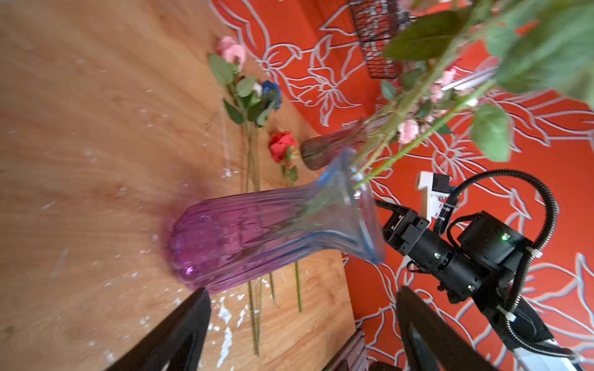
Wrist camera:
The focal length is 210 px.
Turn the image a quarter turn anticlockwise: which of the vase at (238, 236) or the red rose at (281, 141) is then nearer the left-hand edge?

The red rose.

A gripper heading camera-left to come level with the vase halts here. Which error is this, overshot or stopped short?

Stopped short.

